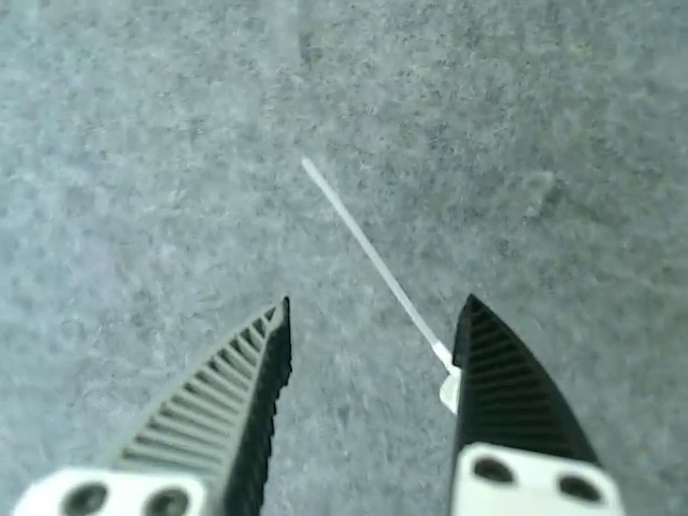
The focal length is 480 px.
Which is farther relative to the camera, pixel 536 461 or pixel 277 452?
pixel 277 452

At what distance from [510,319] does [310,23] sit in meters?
0.144

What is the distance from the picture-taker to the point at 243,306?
0.206 meters

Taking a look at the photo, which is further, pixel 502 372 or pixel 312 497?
pixel 312 497

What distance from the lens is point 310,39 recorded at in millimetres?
197

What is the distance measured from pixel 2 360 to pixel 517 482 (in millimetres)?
232

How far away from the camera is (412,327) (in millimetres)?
199

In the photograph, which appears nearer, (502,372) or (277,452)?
(502,372)

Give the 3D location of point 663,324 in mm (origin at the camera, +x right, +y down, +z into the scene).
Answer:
(124, 24, 189)

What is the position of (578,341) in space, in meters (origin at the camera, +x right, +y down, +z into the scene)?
(0.093, 0.032, 0.192)

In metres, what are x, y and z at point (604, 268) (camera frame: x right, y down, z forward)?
(0.102, 0.003, 0.190)

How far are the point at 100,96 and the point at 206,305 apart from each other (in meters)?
0.100

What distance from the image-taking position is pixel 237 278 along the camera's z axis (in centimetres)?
20.5

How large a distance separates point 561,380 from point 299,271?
0.374 ft

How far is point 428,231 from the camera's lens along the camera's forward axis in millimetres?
196

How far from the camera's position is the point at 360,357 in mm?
202

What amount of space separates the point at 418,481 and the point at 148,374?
12.4 cm

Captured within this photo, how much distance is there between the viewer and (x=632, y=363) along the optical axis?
19.1cm

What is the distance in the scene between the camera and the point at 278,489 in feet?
0.685

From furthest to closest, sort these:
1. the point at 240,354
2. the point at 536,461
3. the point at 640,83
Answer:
the point at 640,83 > the point at 240,354 > the point at 536,461

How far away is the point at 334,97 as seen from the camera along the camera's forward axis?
0.197 m

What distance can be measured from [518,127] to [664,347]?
10.3 centimetres

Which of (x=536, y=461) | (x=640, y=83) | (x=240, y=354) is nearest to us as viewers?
(x=536, y=461)
